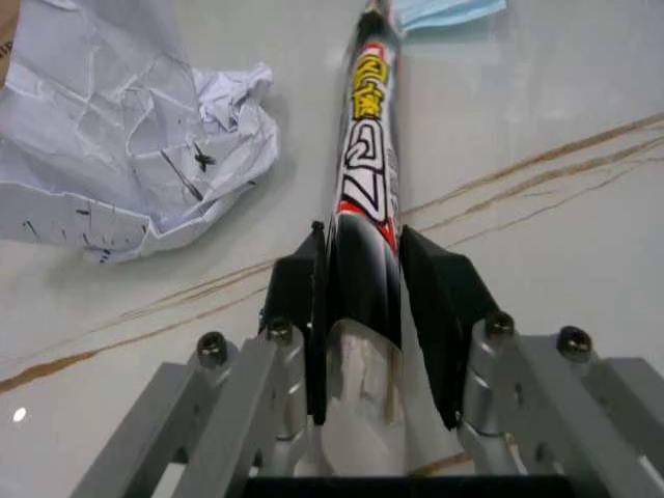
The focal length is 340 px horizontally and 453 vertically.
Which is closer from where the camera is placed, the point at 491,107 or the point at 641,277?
the point at 641,277

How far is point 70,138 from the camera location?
0.388 feet

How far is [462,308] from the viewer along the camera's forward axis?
0.314 ft

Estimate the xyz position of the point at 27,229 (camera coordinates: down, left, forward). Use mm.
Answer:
(-6, 123, 136)

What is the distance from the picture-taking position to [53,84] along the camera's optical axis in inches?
4.49

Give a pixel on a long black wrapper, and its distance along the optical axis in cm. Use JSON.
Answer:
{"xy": [368, 176], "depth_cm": 14.2}

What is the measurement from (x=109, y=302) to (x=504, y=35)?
0.764 feet

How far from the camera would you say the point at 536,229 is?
0.409 feet

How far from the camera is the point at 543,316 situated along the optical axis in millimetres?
108

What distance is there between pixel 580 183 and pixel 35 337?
22.4cm

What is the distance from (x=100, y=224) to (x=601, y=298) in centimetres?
18.3

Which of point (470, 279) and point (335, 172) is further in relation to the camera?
point (335, 172)

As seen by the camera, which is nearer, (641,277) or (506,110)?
(641,277)

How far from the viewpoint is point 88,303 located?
0.140 metres

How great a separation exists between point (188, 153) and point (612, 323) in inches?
6.14

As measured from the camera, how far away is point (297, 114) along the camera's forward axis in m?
0.187

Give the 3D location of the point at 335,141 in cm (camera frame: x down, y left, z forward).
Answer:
(-4.1, -0.3, 17.0)

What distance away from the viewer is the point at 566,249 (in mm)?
118
